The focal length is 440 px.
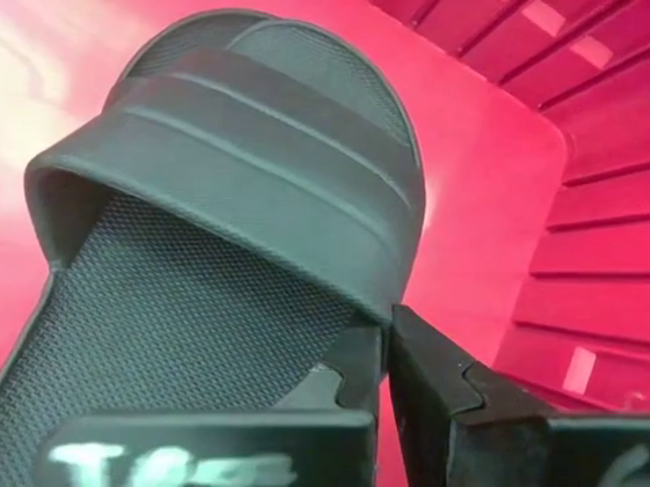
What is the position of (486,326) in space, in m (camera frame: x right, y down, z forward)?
(0.094, 0.048, 0.251)

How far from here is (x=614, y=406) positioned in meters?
0.18

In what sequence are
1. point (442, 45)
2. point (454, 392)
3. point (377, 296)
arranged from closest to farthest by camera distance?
point (454, 392), point (377, 296), point (442, 45)

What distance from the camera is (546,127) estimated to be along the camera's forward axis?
271mm

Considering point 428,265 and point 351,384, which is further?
point 428,265

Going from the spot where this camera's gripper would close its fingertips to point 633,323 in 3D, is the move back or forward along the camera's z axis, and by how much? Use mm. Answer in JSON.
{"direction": "forward", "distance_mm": 78}

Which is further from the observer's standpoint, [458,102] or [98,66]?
[458,102]

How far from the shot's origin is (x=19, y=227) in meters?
0.20

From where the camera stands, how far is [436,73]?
25.6cm

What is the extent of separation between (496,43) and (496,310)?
0.491ft

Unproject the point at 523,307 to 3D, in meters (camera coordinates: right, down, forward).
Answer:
(0.115, 0.037, 0.249)

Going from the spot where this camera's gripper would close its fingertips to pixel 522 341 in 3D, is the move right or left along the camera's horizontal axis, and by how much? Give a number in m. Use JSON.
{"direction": "right", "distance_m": 0.096}

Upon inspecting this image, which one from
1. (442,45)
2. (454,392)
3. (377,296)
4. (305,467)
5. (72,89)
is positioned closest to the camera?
(305,467)

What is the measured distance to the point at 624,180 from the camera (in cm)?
22.5

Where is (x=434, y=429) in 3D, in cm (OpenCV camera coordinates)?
(1.7, 2.9, 6.6)

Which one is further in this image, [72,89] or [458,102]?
[458,102]

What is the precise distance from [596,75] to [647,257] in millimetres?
101

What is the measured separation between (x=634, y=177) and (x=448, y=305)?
11.6 cm

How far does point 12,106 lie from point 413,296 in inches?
8.59

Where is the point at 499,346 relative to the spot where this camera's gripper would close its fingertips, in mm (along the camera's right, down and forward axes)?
(88, 41, 143)

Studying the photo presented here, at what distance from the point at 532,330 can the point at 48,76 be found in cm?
27.9

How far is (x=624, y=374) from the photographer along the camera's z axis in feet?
0.59

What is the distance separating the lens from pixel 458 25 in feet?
0.78

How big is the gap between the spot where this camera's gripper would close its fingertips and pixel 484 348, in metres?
0.17

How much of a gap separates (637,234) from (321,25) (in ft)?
0.64

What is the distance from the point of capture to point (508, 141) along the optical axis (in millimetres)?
264

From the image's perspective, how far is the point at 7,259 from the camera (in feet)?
0.66
